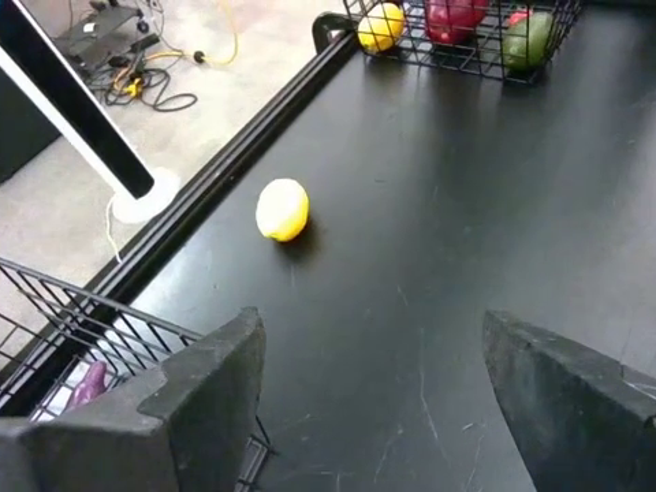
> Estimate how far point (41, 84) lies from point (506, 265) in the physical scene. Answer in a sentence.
The distance of point (506, 265) from point (41, 84) is about 154.6 cm.
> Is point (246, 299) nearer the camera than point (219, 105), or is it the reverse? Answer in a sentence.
Of point (246, 299) and point (219, 105), the camera is closer to point (246, 299).
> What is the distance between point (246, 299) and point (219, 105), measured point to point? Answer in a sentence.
The Euclidean distance from point (246, 299) to point (219, 105) measures 205.9 cm.
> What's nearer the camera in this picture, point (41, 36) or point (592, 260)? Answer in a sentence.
For point (41, 36) versus point (592, 260), closer to the camera is point (592, 260).
